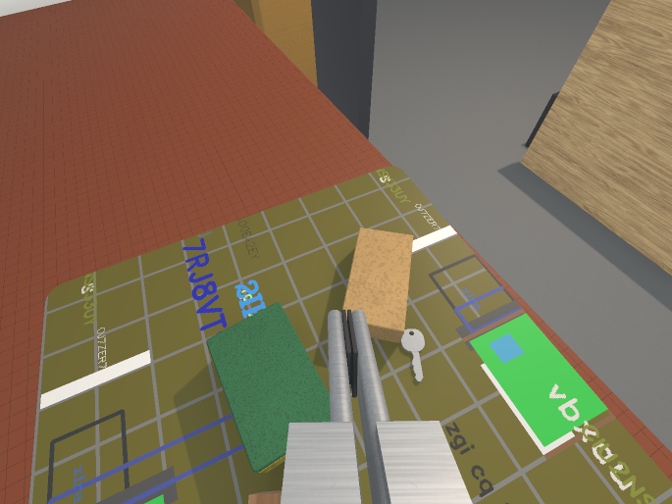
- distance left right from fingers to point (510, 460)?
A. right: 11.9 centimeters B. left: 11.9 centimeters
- A
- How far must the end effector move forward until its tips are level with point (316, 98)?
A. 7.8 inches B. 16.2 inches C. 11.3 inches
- B
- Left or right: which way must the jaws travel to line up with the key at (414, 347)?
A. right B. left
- A
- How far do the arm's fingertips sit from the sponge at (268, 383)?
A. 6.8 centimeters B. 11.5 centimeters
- B
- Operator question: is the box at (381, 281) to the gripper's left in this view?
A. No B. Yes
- A
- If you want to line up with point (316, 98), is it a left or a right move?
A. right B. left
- B
